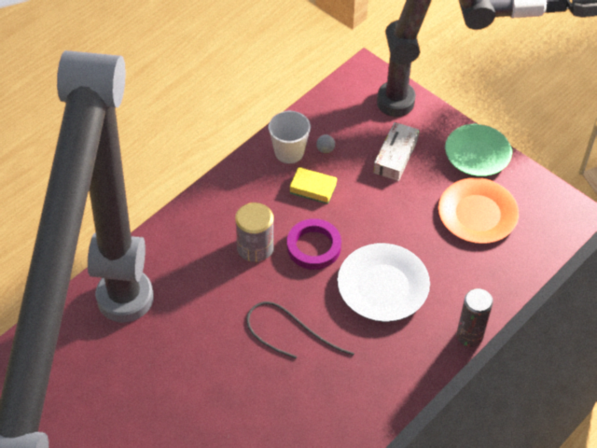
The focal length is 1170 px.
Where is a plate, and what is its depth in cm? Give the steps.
Location: (478, 210)
Opposite edges: (439, 210), (518, 210)
Size in pixels = 518 − 439 = 79 px
Actual size ≈ 16.3 cm
Distance from the camera = focal length × actual size / size in pixels = 1170 × 16.3 / 79 = 241.4 cm
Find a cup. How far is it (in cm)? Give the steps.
Location: (289, 135)
Opposite edges: (289, 111), (289, 162)
Size in pixels = 162 − 111 = 51 px
Actual size ≈ 10.9 cm
Distance from the camera = focal length × actual size / size in pixels = 1170 × 10.9 / 51 = 250.1 cm
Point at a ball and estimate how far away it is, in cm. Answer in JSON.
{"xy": [326, 144], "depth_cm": 250.6}
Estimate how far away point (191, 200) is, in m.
2.461
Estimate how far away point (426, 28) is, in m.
3.788
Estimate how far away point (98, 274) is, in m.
2.176
